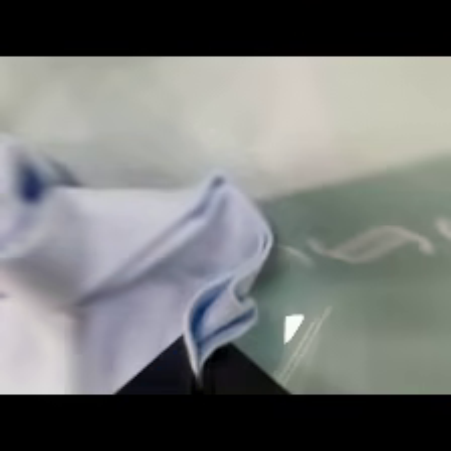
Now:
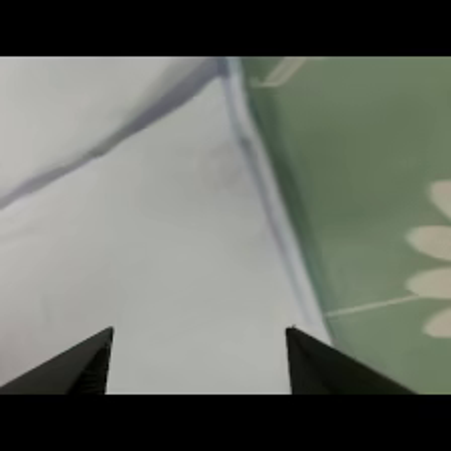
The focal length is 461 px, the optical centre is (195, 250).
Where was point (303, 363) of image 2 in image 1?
on the gripper
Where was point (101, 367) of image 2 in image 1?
on the gripper
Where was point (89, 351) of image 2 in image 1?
on the gripper
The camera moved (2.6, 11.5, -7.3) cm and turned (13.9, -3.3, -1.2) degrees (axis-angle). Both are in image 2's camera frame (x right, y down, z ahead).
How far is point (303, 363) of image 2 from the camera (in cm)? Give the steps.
Match in image 1: it moves with the camera, so can't triangulate
Depth ≈ 17.4 cm
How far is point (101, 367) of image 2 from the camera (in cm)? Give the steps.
Match in image 1: it moves with the camera, so can't triangulate
Depth ≈ 17.6 cm
